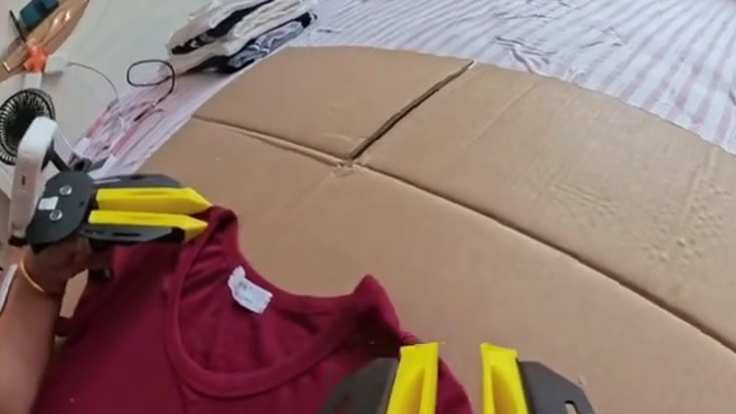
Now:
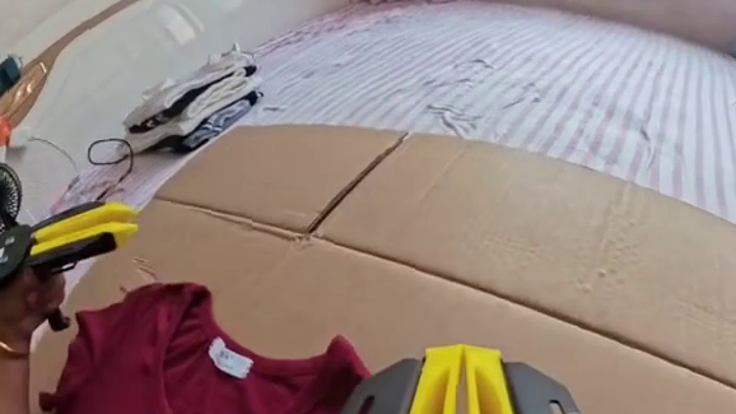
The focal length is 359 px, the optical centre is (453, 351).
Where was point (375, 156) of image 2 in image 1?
[433, 83]
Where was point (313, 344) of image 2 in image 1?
[341, 281]
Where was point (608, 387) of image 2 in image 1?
[672, 376]
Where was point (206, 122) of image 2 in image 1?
[254, 43]
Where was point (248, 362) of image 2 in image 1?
[268, 296]
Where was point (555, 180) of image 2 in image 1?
[635, 130]
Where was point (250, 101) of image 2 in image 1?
[302, 23]
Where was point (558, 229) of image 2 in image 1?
[635, 184]
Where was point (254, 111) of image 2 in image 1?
[306, 33]
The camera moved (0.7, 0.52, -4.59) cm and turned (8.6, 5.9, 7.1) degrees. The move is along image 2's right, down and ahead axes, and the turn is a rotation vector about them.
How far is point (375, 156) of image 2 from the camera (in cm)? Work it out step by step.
Same point in image 1: (433, 83)
Lens distortion: too large to triangulate
Estimated depth: about 52.8 cm
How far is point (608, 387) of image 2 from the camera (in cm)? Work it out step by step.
Same point in image 1: (672, 376)
Lens distortion: too large to triangulate
Estimated depth: about 31.1 cm
